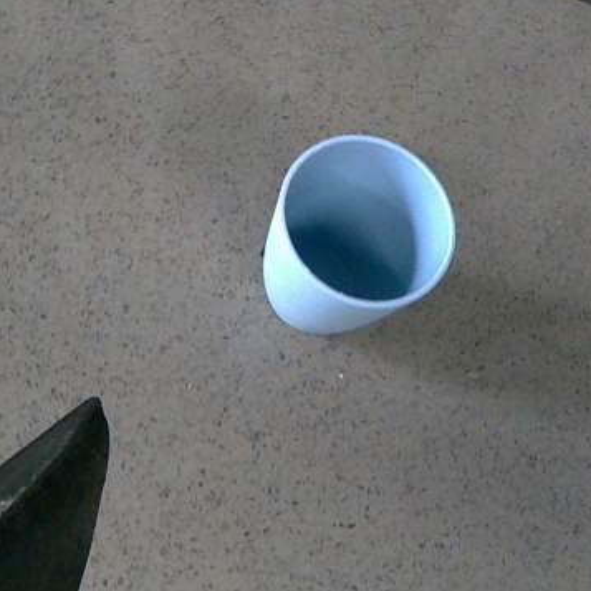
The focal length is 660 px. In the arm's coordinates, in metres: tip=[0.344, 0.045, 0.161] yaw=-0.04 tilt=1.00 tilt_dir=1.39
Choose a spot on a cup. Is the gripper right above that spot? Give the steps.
Cup: pixel (358, 212)
Going straight down, the gripper lands at: (212, 546)
Error right in the image ≈ 0.055 m
Error up in the image ≈ 0.157 m
Image right, in the arm's axes = (cos(yaw), sin(yaw)) = (cos(-0.04), sin(-0.04)) = (0.999, -0.040)
Image up, in the arm's axes = (-sin(yaw), cos(yaw)) = (0.040, 0.999)
Move = error right × image right + error up × image up = 0.055 × (0.999, -0.040) + 0.157 × (0.040, 0.999) = (0.061, 0.155) m
Goal = tip + move = (0.344, 0.045) + (0.061, 0.155) = (0.405, 0.200) m
Distance to move = √(0.061² + 0.155²) = 0.167 m
Lined up (within 0.02 m)? 0.167 ≥ 0.02, so no
